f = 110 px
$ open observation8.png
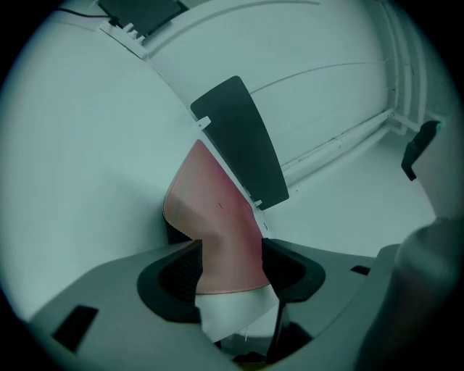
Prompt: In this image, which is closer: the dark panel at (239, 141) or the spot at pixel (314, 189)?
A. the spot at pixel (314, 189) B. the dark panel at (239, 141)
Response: B. the dark panel at (239, 141)

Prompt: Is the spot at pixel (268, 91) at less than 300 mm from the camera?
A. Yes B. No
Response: B. No

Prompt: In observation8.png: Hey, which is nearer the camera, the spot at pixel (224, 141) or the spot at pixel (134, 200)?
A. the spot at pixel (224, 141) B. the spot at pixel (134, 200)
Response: B. the spot at pixel (134, 200)

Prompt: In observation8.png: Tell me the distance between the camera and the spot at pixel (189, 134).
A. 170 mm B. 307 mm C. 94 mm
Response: B. 307 mm

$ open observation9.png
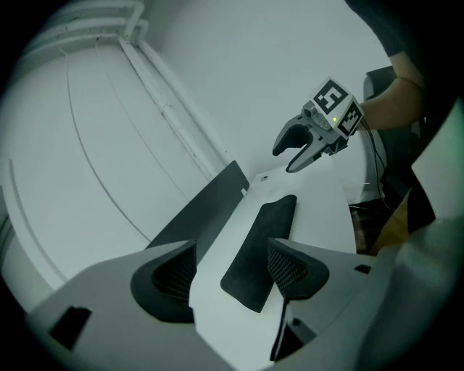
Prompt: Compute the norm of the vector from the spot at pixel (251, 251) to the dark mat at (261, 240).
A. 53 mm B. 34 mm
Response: A. 53 mm

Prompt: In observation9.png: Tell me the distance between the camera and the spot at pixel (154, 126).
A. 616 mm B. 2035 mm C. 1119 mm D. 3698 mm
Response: A. 616 mm

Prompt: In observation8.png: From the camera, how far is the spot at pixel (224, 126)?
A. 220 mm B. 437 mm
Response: B. 437 mm

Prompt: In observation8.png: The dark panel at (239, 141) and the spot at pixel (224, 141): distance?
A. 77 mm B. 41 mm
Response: A. 77 mm

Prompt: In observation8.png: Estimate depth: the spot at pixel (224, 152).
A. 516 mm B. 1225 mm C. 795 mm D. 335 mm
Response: A. 516 mm

